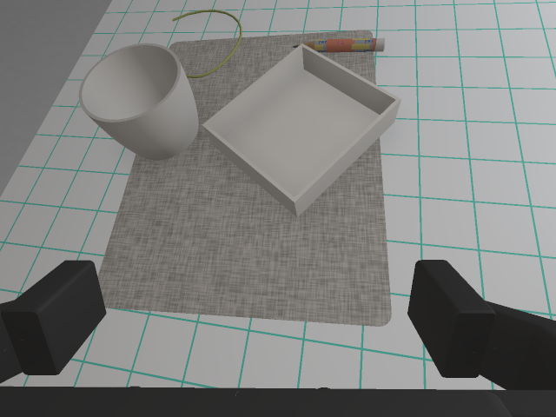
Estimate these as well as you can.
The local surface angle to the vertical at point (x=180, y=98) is 2°.
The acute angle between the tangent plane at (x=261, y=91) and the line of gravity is 0°.
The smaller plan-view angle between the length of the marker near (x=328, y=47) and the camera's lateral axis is 8°.
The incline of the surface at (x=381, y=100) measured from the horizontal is 90°.
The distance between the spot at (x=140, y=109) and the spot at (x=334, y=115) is 291 millimeters.
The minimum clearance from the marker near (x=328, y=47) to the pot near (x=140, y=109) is 179 millimeters.
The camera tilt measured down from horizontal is 64°.
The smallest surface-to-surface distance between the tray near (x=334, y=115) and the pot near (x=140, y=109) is 21 millimeters.
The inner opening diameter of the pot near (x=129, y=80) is 122 millimeters.
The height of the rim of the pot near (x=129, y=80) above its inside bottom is 91 millimeters.
